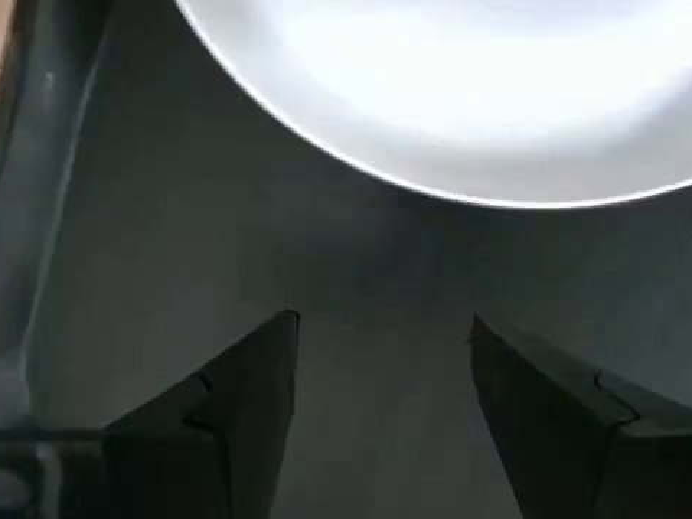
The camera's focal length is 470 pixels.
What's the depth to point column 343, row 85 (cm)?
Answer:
16cm
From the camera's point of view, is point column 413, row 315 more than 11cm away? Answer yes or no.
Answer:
Yes
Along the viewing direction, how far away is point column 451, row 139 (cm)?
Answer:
16cm
